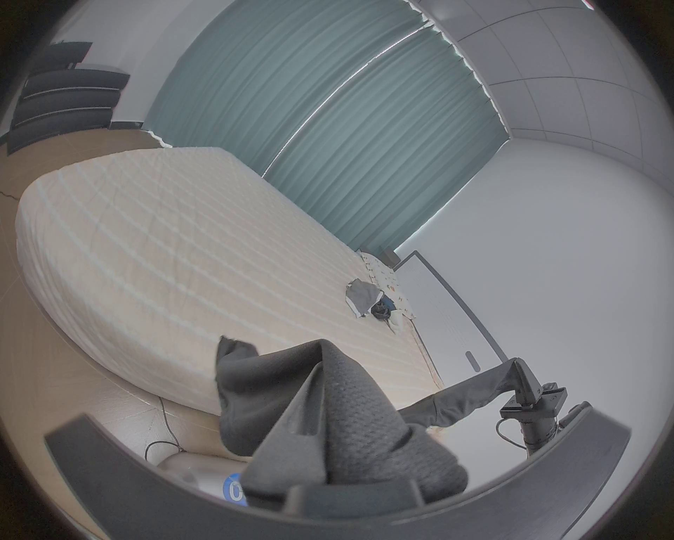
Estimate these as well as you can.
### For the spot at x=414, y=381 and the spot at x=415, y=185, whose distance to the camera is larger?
spot at x=415, y=185

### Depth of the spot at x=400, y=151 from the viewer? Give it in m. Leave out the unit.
1.60

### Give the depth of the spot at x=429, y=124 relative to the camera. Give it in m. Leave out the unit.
1.45

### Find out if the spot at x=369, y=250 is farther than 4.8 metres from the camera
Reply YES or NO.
NO

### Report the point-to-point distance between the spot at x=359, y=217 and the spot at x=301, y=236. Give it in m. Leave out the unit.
1.08

